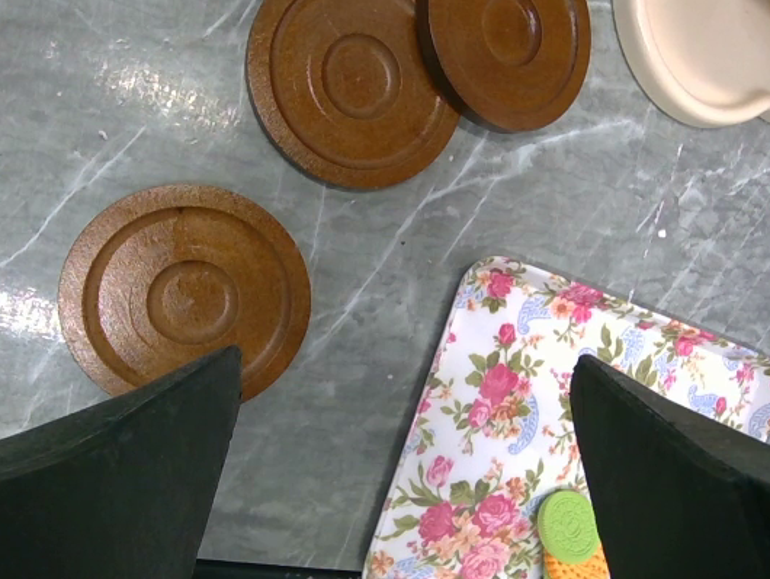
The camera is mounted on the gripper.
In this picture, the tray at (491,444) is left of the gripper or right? right
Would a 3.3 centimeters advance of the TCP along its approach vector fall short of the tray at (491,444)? yes
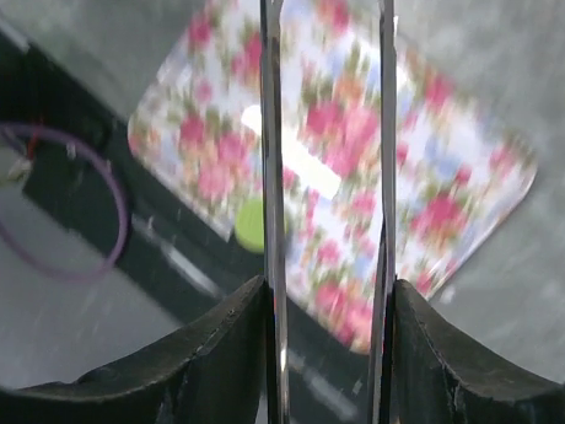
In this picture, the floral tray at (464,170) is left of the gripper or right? right
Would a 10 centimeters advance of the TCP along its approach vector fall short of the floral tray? yes
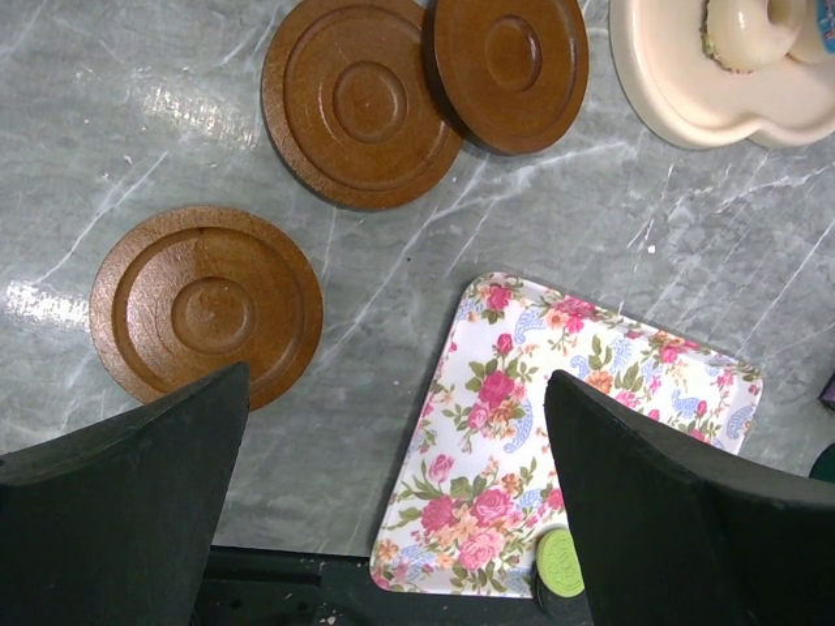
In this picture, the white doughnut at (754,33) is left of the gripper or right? right
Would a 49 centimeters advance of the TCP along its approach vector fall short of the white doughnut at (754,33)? no
